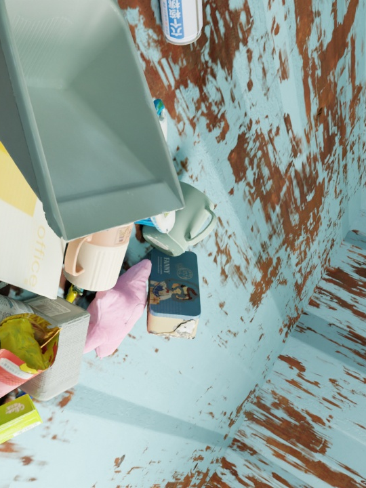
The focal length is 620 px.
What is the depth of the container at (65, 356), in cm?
86.0
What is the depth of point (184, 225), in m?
0.989
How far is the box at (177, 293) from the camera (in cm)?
107.5
